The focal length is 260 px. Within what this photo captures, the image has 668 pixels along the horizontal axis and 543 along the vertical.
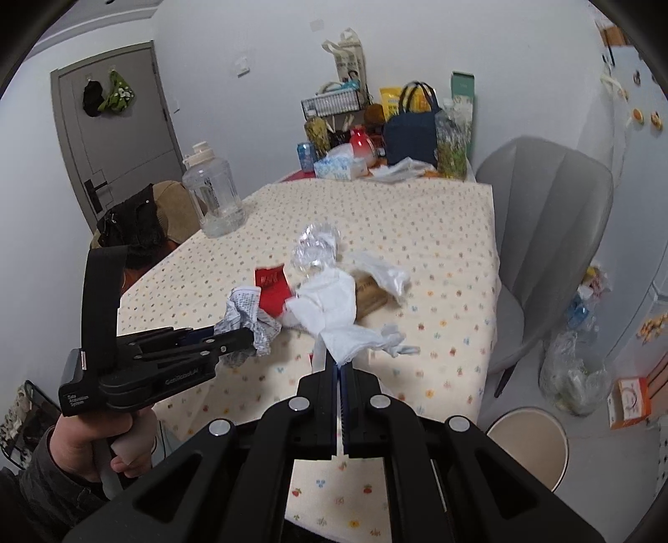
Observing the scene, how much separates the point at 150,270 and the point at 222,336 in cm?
45.9

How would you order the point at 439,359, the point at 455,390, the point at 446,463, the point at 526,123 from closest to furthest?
the point at 446,463 → the point at 455,390 → the point at 439,359 → the point at 526,123

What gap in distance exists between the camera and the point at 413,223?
1.467ft

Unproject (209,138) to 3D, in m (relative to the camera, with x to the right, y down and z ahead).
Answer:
(-0.821, -0.971, 1.342)

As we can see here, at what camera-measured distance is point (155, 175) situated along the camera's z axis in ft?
4.625

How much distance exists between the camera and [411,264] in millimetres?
353

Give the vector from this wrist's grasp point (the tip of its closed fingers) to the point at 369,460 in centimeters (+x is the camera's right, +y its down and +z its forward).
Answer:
(2.8, 10.4, 4.1)

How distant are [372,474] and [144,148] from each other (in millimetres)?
2083

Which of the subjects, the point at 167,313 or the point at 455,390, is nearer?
the point at 455,390

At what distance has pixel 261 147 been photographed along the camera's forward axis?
4.090ft

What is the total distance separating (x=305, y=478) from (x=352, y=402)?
14.4cm

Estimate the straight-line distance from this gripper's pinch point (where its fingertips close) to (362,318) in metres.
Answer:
0.166

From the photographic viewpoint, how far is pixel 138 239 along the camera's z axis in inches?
25.85

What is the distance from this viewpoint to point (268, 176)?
53.57 inches

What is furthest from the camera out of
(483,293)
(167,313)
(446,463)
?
(167,313)

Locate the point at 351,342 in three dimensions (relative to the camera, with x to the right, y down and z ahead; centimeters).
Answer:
(0.8, 2.6, 11.9)

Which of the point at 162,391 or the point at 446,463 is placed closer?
the point at 446,463

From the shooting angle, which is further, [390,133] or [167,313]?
[390,133]

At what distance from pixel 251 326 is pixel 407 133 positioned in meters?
0.714

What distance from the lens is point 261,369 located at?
260mm

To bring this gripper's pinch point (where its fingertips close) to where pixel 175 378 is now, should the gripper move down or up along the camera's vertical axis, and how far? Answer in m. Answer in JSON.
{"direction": "down", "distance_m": 0.023}

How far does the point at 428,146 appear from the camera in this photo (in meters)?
0.641

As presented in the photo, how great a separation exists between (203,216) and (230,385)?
0.448 meters

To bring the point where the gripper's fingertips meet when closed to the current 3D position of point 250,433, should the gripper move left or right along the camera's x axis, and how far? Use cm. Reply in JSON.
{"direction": "left", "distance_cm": 2.8}

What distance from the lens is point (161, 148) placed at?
1378 millimetres

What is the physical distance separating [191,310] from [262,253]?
16.4cm

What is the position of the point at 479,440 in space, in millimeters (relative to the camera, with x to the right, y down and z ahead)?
(42, 45, 55)
